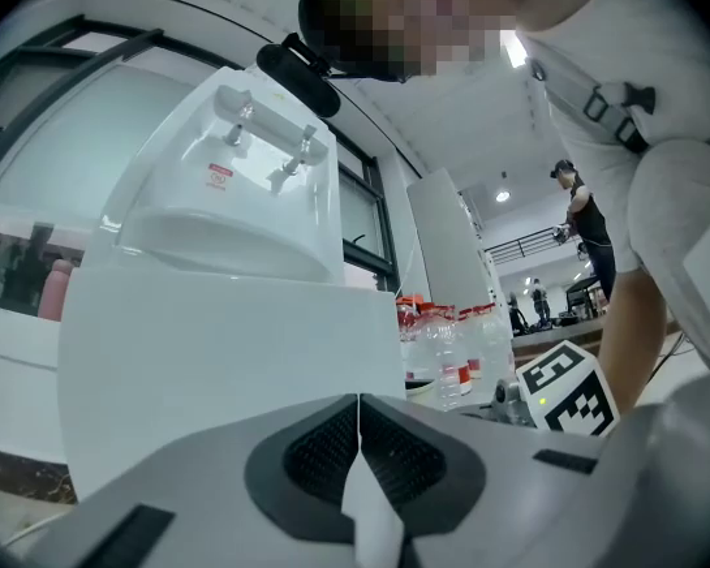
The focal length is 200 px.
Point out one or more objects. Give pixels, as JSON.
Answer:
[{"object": "pale plastic water dispenser", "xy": [240, 166]}]

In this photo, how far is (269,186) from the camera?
0.275 metres

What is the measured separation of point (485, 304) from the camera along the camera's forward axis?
1.171 metres

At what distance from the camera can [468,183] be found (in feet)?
9.258

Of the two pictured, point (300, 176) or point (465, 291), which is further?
point (465, 291)

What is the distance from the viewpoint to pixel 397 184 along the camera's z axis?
1.909 m

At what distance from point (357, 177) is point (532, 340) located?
8.001 ft

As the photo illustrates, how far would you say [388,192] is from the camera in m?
1.964

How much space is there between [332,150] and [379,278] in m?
1.350

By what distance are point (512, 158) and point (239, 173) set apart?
12.746ft

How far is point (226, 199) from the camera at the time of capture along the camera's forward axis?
0.216 metres

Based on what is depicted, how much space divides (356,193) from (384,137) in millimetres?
970

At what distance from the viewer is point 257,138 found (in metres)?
0.281

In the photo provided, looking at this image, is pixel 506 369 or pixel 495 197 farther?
pixel 495 197

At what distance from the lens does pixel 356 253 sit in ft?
4.624

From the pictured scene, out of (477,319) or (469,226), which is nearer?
(477,319)

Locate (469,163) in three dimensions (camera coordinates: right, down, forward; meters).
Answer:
(1.756, -1.895, 2.559)

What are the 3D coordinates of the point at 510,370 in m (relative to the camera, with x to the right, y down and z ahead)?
(0.730, 0.394, 0.725)
